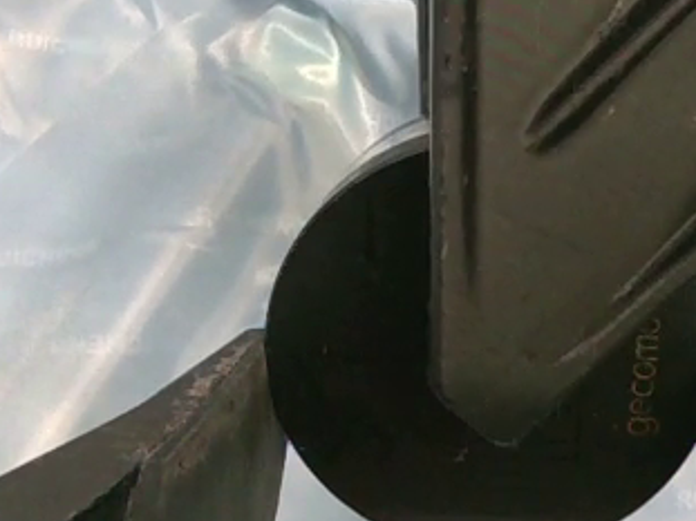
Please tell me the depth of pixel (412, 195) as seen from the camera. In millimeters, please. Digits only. 125
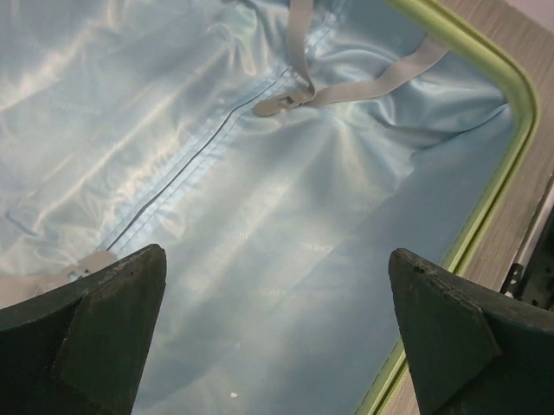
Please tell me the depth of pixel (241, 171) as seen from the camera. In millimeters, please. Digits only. 354
